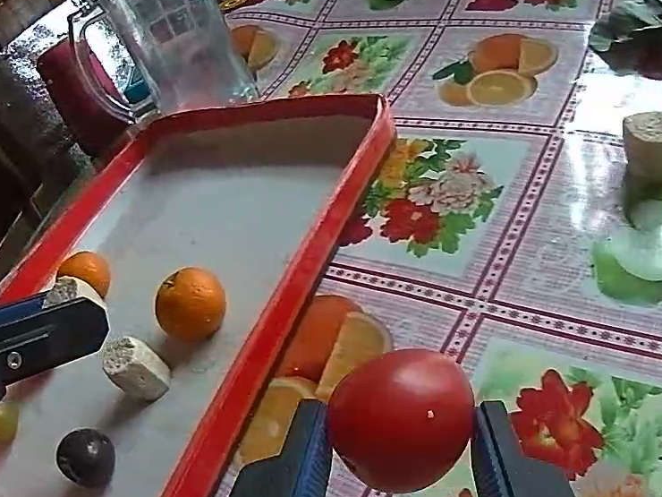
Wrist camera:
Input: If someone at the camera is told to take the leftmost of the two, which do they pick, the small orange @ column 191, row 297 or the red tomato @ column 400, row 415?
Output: the small orange
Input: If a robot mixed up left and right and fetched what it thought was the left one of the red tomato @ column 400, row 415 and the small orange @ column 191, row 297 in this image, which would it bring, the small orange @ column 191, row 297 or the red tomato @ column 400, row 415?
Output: the red tomato
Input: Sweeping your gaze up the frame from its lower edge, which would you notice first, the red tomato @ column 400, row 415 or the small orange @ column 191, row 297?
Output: the red tomato
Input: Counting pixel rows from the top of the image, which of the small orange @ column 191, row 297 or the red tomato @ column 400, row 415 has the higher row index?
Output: the red tomato
